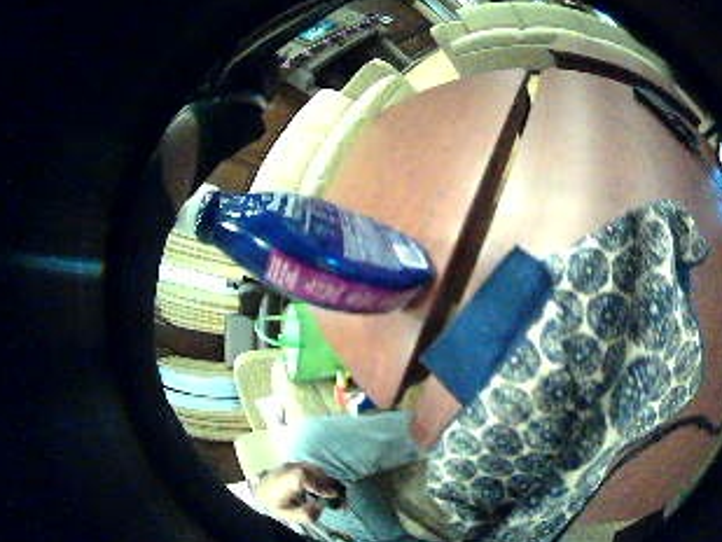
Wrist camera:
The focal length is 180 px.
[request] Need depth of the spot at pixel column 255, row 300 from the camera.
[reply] Somewhere near 1.627 meters.
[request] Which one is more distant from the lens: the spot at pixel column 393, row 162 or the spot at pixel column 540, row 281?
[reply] The spot at pixel column 393, row 162, it's more distant.
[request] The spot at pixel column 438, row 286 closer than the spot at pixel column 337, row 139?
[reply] Yes
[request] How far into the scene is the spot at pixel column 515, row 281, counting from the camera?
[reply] The spot at pixel column 515, row 281 sits about 0.105 meters away.
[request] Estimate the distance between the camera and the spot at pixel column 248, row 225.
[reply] Looks like 0.101 meters.
